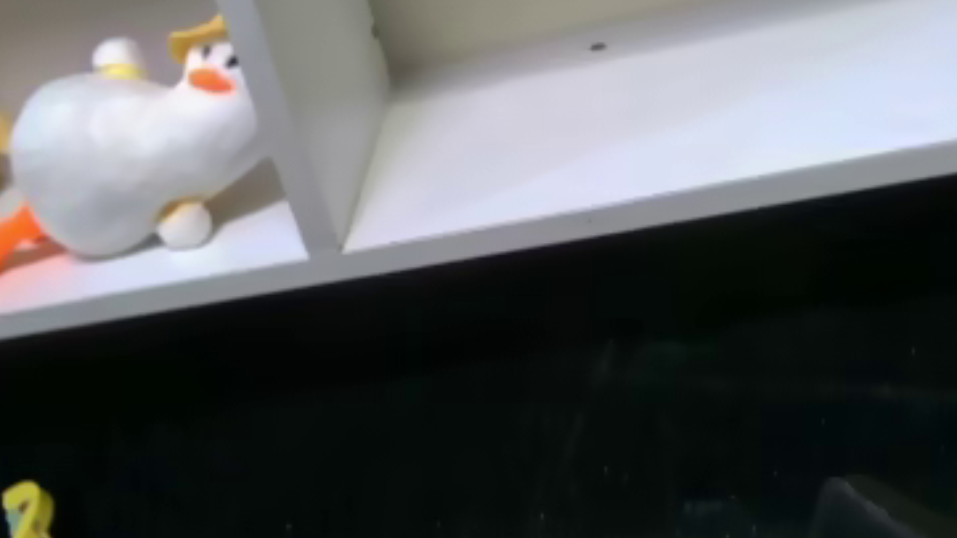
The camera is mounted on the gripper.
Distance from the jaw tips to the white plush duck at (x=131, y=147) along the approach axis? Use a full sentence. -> In the gripper's forward direction, the gap from the tips to the white plush duck at (x=131, y=147) measures 9.3 inches.
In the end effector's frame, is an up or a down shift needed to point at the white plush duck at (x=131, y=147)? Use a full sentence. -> To aim directly at the white plush duck at (x=131, y=147), the end effector must shift, in its own frame, down.
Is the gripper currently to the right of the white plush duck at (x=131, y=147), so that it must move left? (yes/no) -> yes
